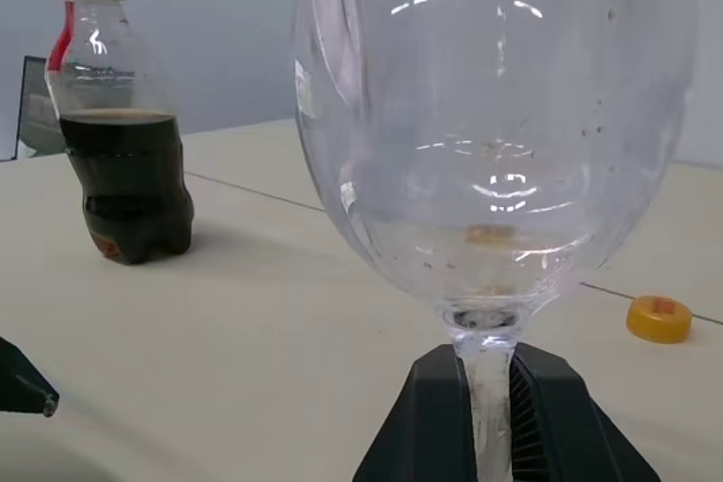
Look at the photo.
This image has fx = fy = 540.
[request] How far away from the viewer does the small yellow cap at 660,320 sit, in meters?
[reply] 0.255 meters
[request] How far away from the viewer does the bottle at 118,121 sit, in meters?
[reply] 0.295 meters
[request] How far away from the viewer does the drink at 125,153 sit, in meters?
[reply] 0.299 meters
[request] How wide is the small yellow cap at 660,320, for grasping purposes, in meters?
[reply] 0.029 meters
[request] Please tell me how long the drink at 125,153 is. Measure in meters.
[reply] 0.084 meters
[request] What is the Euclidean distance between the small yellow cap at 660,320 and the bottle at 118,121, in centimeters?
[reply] 30.5 centimeters
